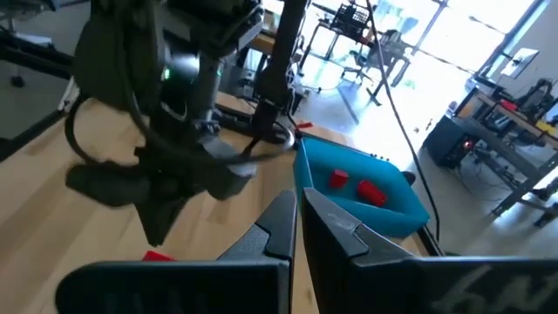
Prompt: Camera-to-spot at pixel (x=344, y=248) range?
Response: Around 0.07 m.

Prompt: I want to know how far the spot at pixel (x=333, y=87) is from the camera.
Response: It's 4.09 m away.

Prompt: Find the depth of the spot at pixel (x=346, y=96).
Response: 4.03 m.

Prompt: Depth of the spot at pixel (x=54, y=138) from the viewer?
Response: Around 0.45 m.

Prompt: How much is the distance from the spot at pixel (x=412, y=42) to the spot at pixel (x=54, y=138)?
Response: About 4.59 m, straight-line.

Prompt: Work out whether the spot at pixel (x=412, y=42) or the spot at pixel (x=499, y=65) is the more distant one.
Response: The spot at pixel (x=412, y=42) sits farther back.

